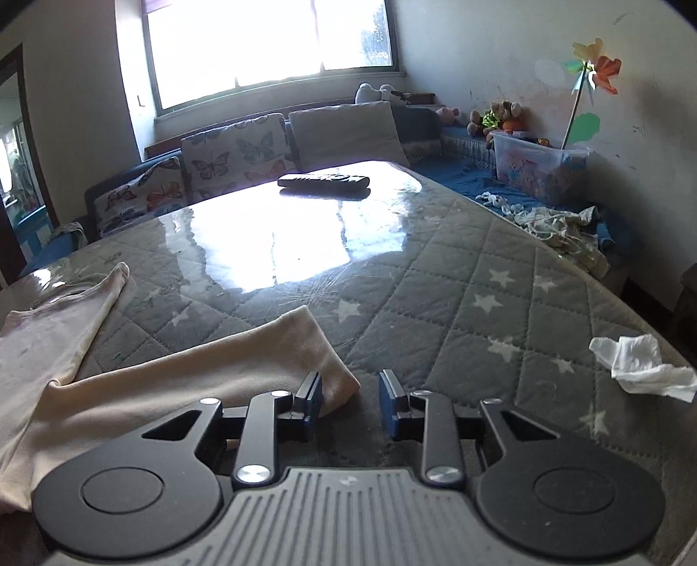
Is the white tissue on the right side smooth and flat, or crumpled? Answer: Crumpled
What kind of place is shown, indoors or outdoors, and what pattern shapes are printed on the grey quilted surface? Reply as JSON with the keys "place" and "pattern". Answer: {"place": "indoors", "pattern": "stars"}
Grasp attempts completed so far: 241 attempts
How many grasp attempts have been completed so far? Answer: 241 grasp attempts have been completed so far.
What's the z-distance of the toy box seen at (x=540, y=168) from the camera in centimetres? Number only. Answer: 108.0
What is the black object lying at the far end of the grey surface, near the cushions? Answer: A remote control
